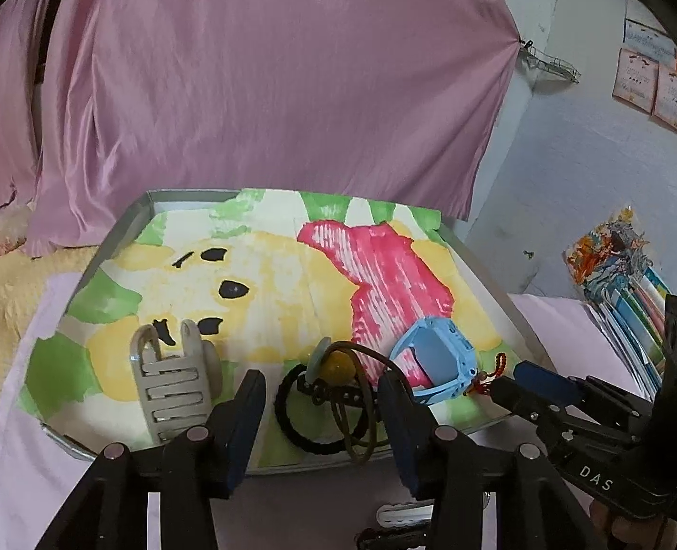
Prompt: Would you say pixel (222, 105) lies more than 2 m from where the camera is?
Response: no

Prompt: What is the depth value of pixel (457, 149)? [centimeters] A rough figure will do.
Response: 98 cm

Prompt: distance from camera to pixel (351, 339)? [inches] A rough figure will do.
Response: 8 in

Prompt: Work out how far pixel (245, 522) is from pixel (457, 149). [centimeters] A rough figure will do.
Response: 118 cm

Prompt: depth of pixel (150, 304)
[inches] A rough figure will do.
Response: 7 in

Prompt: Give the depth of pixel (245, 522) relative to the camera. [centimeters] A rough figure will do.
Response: 10 cm

